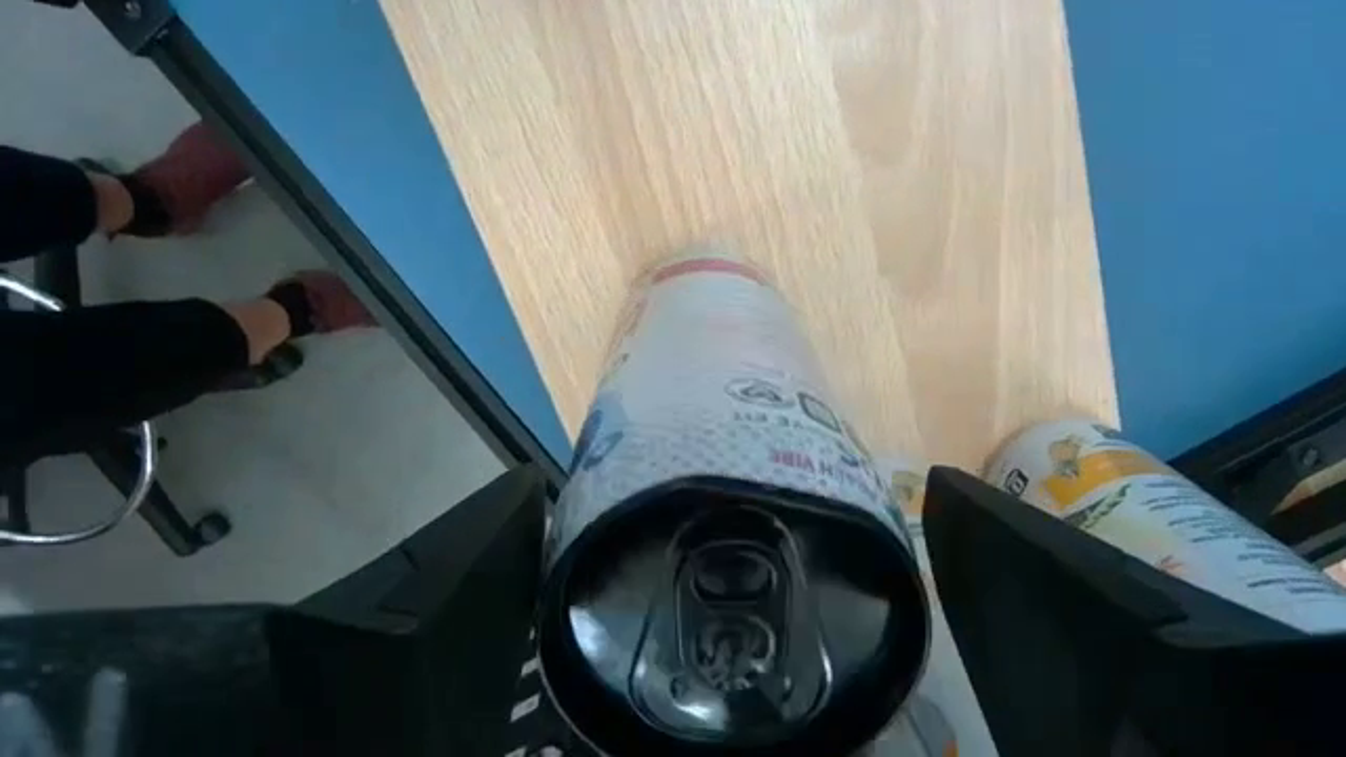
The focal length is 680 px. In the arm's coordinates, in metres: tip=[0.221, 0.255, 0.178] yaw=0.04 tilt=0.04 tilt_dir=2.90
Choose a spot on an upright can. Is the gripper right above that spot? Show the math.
Upright can: at (726, 528)
Where the gripper would land: (747, 493)
Error right in the picture ~ -0.004 m
Error up in the picture ~ 0.008 m (as if seen from straight overhead; perspective puts the point's pixel below the landing spot)
Picture right, in the arm's axes = (cos(yaw), sin(yaw)) = (cos(0.04), sin(0.04)) = (0.999, 0.040)
Picture up, in the arm's axes = (-sin(yaw), cos(yaw)) = (-0.040, 0.999)
Move = error right * picture right + error up * picture up = -0.004 * (0.999, 0.040) + 0.008 * (-0.040, 0.999) = (-0.004, 0.008) m
New position = tip + move = (0.221, 0.255) + (-0.004, 0.008) = (0.217, 0.263) m
Distance to move = sqrt((-0.004)**2 + 0.008**2) = 0.009 m
Lined up (within 0.02 m)? 0.009 < 0.02, so yes
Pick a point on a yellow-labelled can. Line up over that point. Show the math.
Yellow-labelled can: at (1115, 516)
Where the gripper would land: (747, 493)
Error right in the picture ~ 0.114 m
Error up in the picture ~ -0.051 m
Picture right, in the arm's axes = (cos(yaw), sin(yaw)) = (cos(0.04), sin(0.04)) = (0.999, 0.040)
Picture up, in the arm's axes = (-sin(yaw), cos(yaw)) = (-0.040, 0.999)
Move = error right * picture right + error up * picture up = 0.114 * (0.999, 0.040) + (-0.051) * (-0.040, 0.999) = (0.116, -0.046) m
New position = tip + move = (0.221, 0.255) + (0.116, -0.046) = (0.337, 0.209) m
Distance to move = sqrt(0.116**2 + (-0.046)**2) = 0.125 m
Lined up before the move (within 0.02 m)? 0.125 >= 0.02, so no
